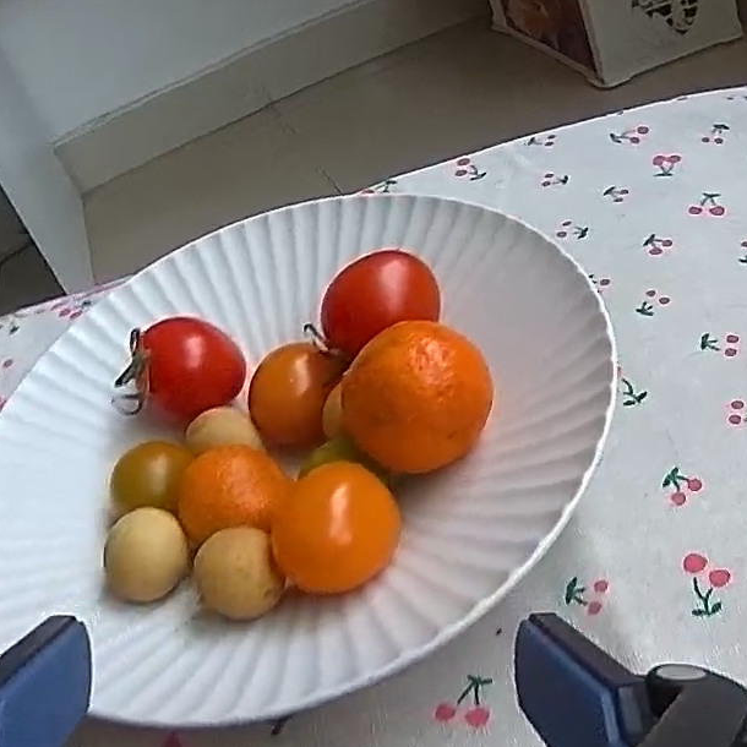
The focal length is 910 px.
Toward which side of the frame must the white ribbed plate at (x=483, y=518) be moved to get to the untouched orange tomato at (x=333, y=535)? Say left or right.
left
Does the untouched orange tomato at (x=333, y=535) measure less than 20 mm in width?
no
